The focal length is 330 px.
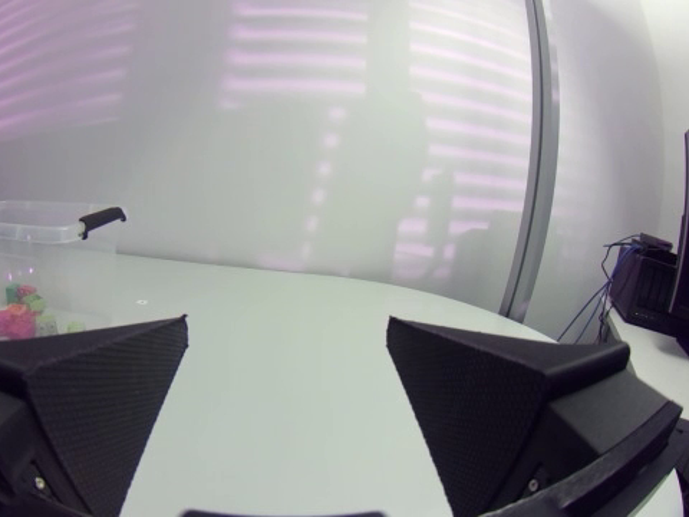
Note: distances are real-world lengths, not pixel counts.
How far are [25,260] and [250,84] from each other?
632 mm

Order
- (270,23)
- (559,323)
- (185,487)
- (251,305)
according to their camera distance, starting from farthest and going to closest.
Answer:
(559,323) > (270,23) > (251,305) > (185,487)

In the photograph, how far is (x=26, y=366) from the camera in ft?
0.104

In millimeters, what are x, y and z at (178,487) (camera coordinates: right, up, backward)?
(-126, -194, -195)

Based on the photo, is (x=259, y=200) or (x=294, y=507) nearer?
(x=294, y=507)

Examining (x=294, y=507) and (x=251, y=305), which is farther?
(x=251, y=305)

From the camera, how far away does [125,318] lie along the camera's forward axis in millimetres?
425

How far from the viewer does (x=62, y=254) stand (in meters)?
0.250

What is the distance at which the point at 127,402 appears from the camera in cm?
5.9

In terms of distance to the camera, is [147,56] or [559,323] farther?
[559,323]

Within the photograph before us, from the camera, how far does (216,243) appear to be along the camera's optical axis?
765mm

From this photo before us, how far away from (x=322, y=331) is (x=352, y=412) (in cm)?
20.0

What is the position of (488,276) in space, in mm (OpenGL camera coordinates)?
(441, -58, -927)

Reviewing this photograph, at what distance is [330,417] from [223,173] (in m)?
0.610

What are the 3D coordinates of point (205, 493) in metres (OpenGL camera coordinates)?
(-0.103, -0.197, -0.200)

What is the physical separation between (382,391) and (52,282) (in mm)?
418

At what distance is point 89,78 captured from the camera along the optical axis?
1.881 feet

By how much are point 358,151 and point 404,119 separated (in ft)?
0.488

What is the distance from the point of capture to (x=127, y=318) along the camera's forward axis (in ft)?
1.398

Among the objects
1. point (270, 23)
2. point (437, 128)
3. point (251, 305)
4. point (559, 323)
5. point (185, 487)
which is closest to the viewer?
point (185, 487)

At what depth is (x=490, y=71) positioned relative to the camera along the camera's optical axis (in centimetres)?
76.4

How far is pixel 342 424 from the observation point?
0.324m

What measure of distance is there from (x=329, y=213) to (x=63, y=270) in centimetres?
61.2
